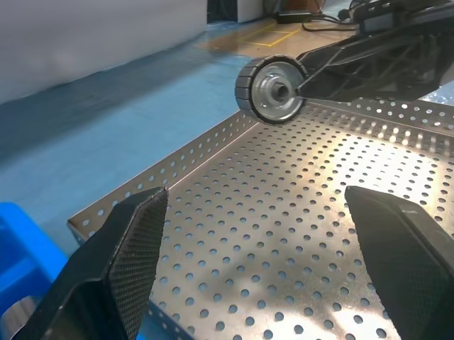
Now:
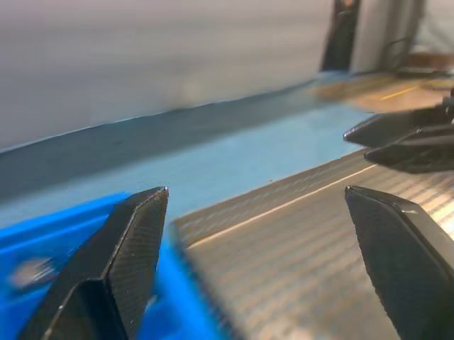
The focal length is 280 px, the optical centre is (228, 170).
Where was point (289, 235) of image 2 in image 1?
[211, 195]
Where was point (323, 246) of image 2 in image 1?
[247, 198]
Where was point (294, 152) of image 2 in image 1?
[199, 110]
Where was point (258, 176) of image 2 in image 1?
[167, 142]
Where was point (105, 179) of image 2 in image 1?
out of view
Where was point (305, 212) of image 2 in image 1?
[222, 169]
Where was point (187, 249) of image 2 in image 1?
hidden
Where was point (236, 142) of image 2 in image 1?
[135, 111]
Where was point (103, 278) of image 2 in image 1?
on the gripper
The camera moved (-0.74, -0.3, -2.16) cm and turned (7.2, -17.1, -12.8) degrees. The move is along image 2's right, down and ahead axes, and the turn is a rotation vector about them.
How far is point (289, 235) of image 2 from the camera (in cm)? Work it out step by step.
In image 1: (211, 195)
Lens distortion: small
With the camera's turn undone = (211, 195) rotated by (-7.2, 17.1, 12.8) degrees = (286, 237)
Shift in x = 286 - 289 = -3 px, too small to triangulate
Estimated depth ≈ 30.2 cm
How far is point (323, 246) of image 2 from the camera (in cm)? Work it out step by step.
In image 1: (247, 198)
Lens distortion: small
With the camera's turn undone = (247, 198) rotated by (-7.2, 17.1, 12.8) degrees = (324, 251)
Shift in y = 251 - 246 = 5 px, too small to triangulate
Estimated depth ≈ 28.5 cm
